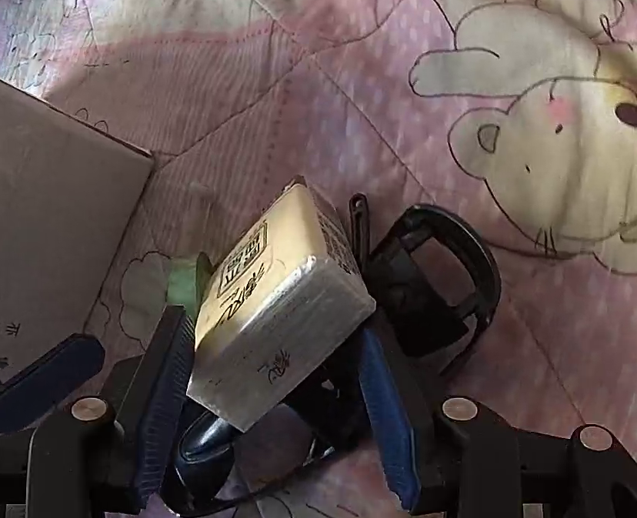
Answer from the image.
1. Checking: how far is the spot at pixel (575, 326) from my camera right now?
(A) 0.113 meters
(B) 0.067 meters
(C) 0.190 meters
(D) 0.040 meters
(A)
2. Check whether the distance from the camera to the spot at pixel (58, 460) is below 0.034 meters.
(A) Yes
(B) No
(B)
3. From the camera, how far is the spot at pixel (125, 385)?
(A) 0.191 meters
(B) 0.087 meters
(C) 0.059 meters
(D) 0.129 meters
(B)
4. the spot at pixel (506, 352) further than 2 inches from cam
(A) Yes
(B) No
(A)
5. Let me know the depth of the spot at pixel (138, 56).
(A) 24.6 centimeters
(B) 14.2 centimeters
(A)
